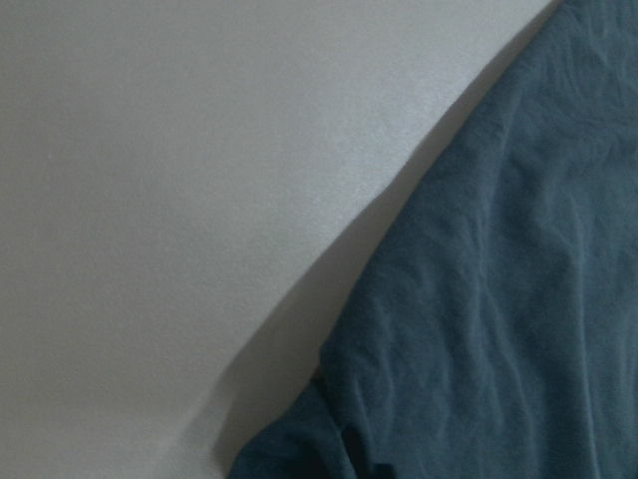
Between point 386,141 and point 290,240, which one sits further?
point 386,141

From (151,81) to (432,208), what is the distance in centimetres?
11.7

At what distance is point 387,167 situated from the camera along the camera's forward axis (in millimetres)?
195

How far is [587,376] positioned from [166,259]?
0.765 feet

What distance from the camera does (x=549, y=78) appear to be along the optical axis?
24.6 cm

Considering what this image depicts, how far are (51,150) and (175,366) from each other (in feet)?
0.250

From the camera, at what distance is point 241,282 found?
16.3cm

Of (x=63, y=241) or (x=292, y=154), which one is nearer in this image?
(x=63, y=241)

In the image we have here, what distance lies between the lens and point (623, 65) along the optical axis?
288 millimetres

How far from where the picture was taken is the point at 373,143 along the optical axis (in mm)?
192

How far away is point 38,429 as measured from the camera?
13.2cm

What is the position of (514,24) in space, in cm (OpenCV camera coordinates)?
(10.1, -11.2, 23.8)

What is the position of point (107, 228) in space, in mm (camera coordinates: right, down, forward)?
(-65, -4, 142)

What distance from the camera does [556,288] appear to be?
9.11 inches

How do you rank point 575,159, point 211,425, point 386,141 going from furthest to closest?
point 575,159 → point 386,141 → point 211,425

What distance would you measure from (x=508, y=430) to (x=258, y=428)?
121 millimetres

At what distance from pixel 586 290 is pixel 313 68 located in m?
0.197

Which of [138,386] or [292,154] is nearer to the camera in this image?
[138,386]

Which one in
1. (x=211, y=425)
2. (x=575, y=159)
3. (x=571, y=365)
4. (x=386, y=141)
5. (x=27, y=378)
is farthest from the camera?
(x=575, y=159)

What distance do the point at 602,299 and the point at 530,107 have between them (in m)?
0.121

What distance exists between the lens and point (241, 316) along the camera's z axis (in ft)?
0.535

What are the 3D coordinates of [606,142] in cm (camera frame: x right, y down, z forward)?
(17.2, -6.0, 27.7)

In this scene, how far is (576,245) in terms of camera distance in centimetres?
24.7
